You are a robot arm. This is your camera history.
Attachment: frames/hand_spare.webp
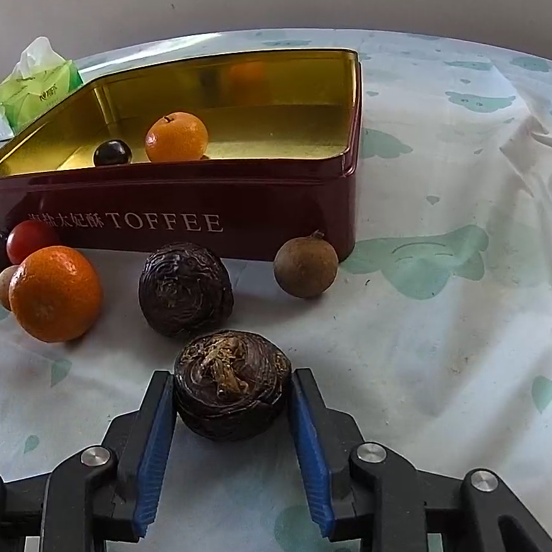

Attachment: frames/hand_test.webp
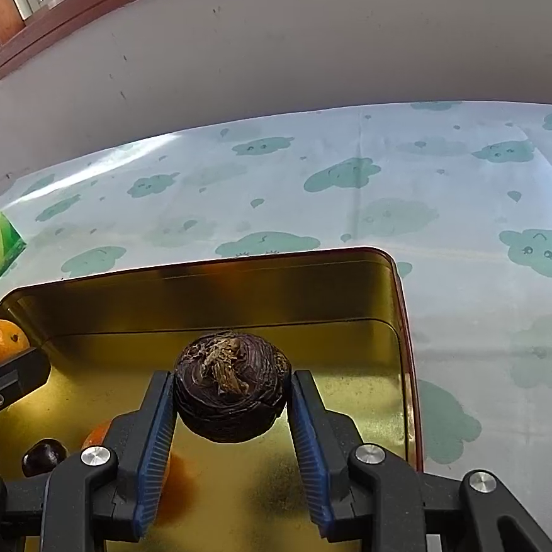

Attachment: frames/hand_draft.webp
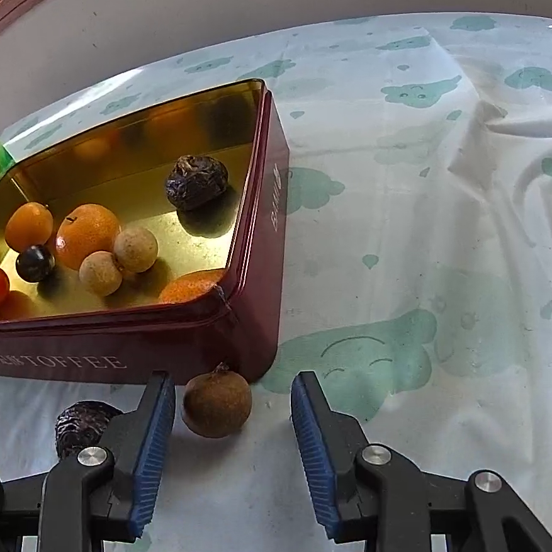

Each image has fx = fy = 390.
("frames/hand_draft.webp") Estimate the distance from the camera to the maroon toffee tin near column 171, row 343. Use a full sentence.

The camera is separated from the maroon toffee tin near column 171, row 343 by 0.128 m.

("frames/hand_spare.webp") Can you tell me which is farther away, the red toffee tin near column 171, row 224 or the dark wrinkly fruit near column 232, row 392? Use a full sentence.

Looking at the red toffee tin near column 171, row 224 and the dark wrinkly fruit near column 232, row 392, the one further back is the red toffee tin.

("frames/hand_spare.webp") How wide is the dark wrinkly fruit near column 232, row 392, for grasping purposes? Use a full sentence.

The dark wrinkly fruit near column 232, row 392 has a width of 0.034 m.

